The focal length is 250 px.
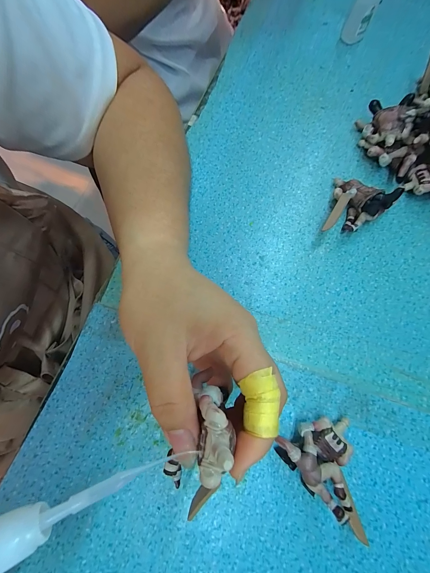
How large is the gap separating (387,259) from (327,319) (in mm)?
89

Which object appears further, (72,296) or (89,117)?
(72,296)

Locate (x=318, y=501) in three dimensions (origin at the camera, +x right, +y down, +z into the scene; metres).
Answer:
(0.079, 0.164, 0.176)

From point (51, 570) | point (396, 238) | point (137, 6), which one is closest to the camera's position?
point (51, 570)

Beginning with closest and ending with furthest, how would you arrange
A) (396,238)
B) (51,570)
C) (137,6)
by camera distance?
(51,570) < (396,238) < (137,6)

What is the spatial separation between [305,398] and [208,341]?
129 mm

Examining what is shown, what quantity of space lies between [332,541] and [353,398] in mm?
102

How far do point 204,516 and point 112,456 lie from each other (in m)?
0.08

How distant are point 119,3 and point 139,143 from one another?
205 millimetres

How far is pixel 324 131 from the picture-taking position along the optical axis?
29.6cm

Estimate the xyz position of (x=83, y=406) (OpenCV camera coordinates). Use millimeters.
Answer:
(-108, 100, 195)

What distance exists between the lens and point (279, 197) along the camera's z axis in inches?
10.51

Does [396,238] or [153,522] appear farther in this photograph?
[396,238]

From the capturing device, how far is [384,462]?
186mm

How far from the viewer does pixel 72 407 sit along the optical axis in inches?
7.66

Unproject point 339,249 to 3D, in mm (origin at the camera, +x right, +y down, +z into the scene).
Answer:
(122, -35, 247)

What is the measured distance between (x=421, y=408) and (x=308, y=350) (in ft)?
0.34

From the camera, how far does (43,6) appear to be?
162mm

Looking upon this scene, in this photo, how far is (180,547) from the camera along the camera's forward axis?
164 mm

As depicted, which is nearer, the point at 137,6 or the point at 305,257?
the point at 305,257

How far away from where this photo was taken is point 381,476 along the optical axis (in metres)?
0.18

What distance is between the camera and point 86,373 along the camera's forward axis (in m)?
0.20

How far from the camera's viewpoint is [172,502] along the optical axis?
0.17 metres
